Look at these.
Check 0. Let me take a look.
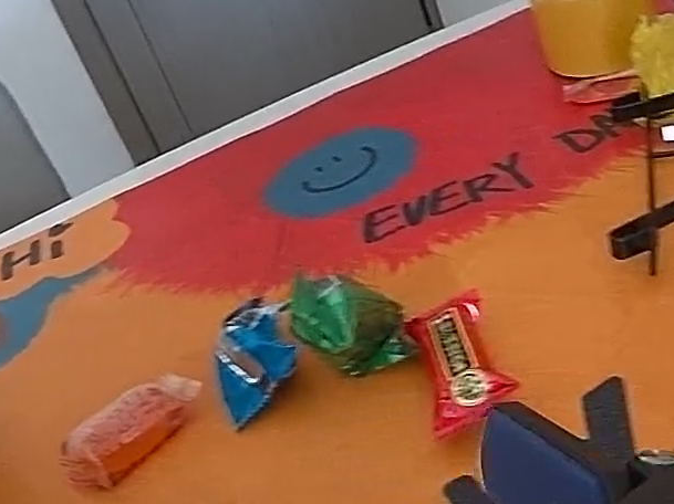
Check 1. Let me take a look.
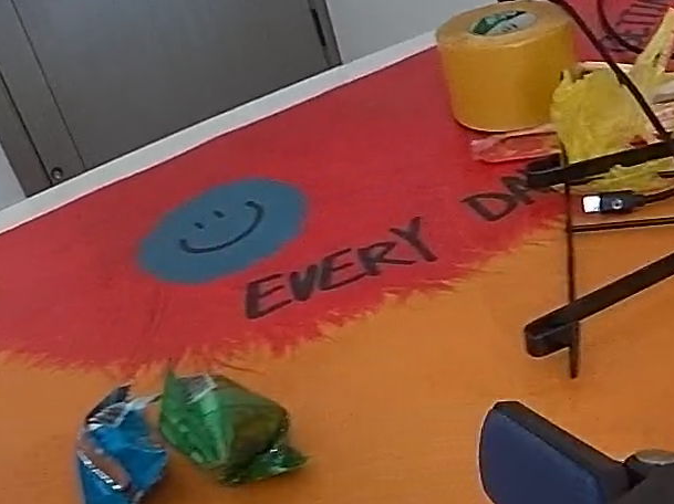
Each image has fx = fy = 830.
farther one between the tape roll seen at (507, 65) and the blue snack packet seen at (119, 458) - the tape roll
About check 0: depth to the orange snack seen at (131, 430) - 34 centimetres
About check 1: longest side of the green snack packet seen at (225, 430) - 6 centimetres
